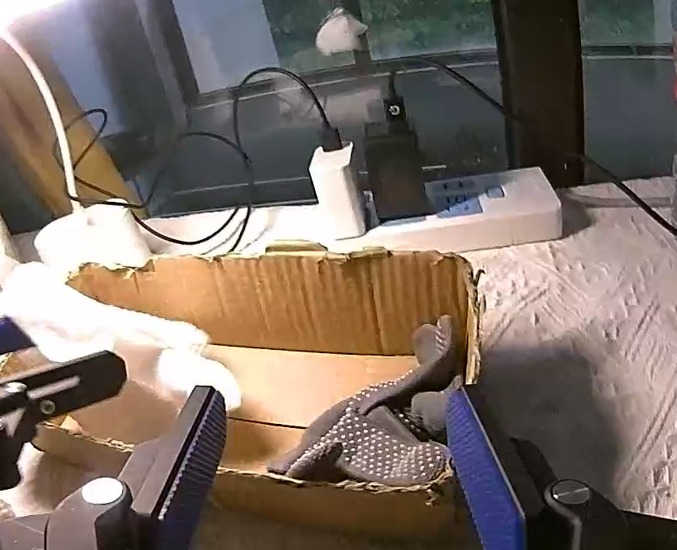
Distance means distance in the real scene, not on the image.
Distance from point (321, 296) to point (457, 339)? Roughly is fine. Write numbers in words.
eighty-eight millimetres

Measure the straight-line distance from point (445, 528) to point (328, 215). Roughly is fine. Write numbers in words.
two hundred thirty-five millimetres

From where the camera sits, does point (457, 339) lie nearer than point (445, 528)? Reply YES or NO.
NO

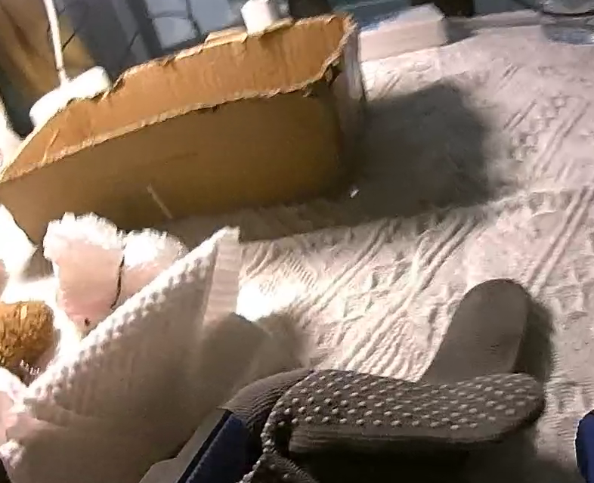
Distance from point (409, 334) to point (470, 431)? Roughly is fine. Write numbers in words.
sixty-four millimetres

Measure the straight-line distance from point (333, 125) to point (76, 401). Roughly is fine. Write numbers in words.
one hundred sixty-three millimetres

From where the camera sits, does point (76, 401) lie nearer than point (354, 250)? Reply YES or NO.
YES

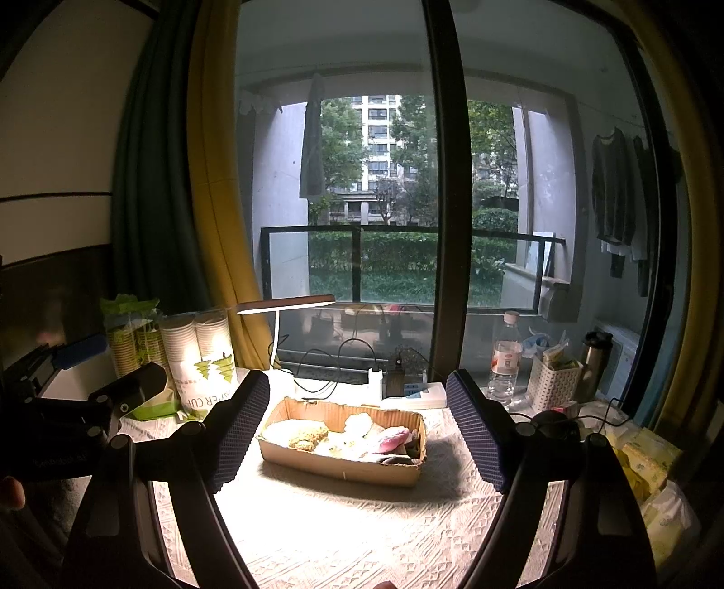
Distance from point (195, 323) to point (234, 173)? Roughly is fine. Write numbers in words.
three hundred twenty-eight millimetres

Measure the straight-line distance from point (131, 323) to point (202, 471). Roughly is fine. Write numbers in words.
five hundred twenty-two millimetres

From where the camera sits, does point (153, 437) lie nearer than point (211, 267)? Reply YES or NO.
YES

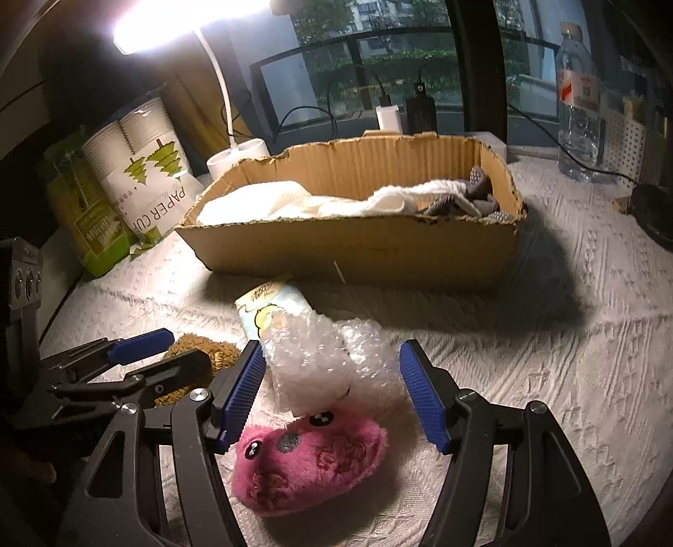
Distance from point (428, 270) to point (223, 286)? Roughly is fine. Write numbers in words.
one hundred seventy-seven millimetres

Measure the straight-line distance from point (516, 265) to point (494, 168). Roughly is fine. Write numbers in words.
seventy-six millimetres

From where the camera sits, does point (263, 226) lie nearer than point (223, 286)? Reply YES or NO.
YES

